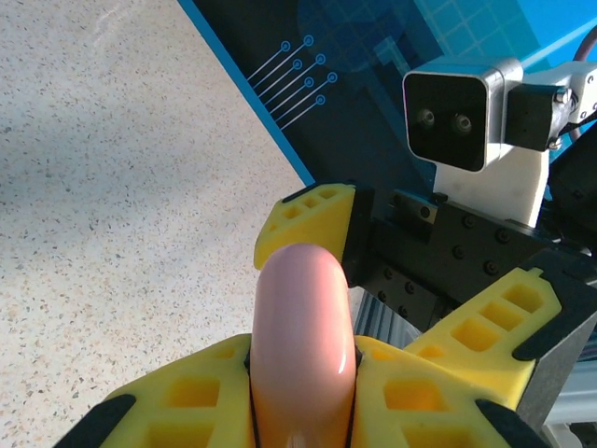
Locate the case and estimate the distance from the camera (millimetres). (303, 327), 69 millimetres
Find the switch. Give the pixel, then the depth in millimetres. Not found
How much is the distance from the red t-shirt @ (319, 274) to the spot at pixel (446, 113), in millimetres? Not in frame
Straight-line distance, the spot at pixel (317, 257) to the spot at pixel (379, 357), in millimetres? 25
